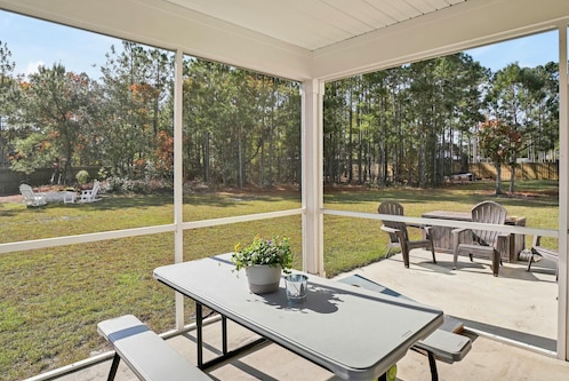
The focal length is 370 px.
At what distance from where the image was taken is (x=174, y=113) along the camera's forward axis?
3.26 meters

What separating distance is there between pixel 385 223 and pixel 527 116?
1751 millimetres

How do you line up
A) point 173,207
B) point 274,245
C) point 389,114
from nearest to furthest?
point 274,245, point 173,207, point 389,114

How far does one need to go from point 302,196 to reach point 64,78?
2.70 meters

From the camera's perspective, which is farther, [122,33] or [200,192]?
[200,192]

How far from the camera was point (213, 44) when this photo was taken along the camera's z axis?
3.40 m

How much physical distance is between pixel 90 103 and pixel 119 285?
1.46 metres

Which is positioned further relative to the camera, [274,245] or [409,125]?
[409,125]

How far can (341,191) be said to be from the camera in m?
4.39

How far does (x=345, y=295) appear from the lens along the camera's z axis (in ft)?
6.69

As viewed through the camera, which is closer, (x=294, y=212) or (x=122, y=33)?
(x=122, y=33)

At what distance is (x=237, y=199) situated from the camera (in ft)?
12.7

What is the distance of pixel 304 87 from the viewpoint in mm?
4481

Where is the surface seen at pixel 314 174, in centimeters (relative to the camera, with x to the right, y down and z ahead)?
(38, -20, 446)

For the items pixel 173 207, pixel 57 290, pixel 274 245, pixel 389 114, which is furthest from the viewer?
pixel 389 114

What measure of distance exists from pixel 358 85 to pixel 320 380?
3.06m

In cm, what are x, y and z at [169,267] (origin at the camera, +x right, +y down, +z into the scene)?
(-81, 54, 268)

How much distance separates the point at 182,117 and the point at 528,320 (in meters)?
3.53

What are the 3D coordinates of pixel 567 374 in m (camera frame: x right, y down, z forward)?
(1.94, 1.26, 2.42)

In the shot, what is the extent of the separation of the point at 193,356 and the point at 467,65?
3.38 meters

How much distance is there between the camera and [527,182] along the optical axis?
2899 millimetres

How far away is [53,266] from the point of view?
2.79 metres

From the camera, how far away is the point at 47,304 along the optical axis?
2.75m
